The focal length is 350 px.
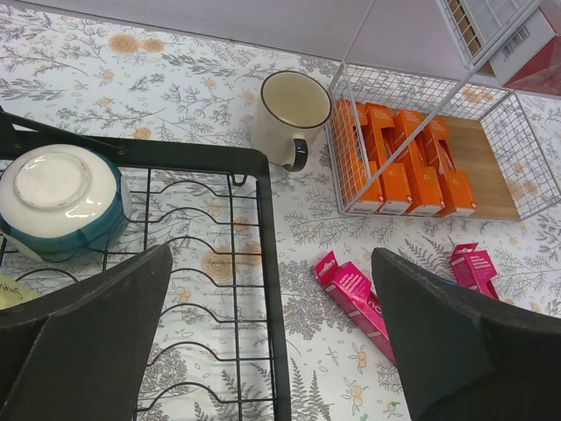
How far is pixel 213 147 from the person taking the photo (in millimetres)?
374

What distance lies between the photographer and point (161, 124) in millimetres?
449

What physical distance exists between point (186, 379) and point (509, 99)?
744mm

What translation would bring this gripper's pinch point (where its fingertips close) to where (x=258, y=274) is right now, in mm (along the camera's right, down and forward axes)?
(-16, 51, 239)

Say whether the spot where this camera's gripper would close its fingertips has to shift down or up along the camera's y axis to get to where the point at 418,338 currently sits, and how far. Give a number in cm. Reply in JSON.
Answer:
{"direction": "down", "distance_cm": 2.0}

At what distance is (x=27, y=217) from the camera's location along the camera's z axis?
0.906 feet

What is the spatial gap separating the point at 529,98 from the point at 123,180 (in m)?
0.786

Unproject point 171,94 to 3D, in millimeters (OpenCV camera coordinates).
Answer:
(-141, -165, 474)

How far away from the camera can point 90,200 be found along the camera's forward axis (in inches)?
11.72

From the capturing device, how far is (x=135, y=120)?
441mm

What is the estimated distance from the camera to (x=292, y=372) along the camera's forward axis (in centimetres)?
35.5

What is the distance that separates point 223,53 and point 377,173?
323 mm

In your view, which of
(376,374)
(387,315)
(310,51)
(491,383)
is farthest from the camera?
(310,51)

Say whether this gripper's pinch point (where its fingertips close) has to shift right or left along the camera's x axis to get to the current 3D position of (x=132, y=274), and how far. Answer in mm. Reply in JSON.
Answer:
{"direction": "left", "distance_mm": 44}

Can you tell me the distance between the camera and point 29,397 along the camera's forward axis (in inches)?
2.66

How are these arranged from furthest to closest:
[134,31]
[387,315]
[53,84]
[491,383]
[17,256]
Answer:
[134,31]
[53,84]
[17,256]
[387,315]
[491,383]

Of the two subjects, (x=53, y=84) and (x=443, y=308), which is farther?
(x=53, y=84)

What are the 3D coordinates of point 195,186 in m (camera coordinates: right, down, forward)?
(-0.095, -0.033, 0.419)

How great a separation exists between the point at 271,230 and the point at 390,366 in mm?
205

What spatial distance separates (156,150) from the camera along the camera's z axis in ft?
1.213

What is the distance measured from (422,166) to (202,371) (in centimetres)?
36.9

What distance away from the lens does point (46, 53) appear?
1.487 ft

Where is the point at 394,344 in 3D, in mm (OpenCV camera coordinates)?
(44, 47, 124)

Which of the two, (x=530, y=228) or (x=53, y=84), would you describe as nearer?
(x=53, y=84)

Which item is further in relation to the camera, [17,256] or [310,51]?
[310,51]

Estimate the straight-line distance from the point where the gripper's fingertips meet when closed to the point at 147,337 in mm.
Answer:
58

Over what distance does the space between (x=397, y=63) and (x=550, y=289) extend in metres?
0.443
